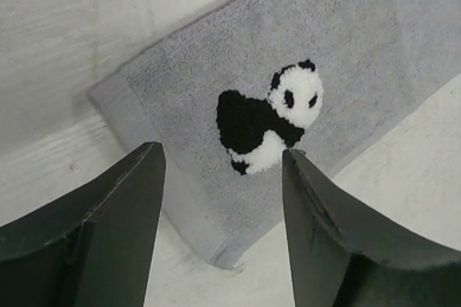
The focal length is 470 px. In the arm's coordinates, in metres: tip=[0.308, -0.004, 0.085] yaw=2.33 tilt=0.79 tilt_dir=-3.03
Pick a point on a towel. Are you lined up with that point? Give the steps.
Towel: at (417, 16)
Spot straight below the gripper: (144, 103)
Offset right in the picture ≈ 0.182 m
Offset up in the picture ≈ 0.031 m
Picture right, in the arm's axes = (cos(yaw), sin(yaw)) = (cos(2.33), sin(2.33)) = (-0.688, 0.725)
Picture up, in the arm's axes = (-sin(yaw), cos(yaw)) = (-0.725, -0.688)
Move = offset right × picture right + offset up × picture up = 0.182 × (-0.688, 0.725) + 0.031 × (-0.725, -0.688) = (-0.148, 0.111) m
Target = tip + move = (0.308, -0.004) + (-0.148, 0.111) = (0.160, 0.107) m
Length of the move = √((-0.148)² + 0.111²) = 0.185 m
Lined up (within 0.02 m)? 0.185 ≥ 0.02, so no
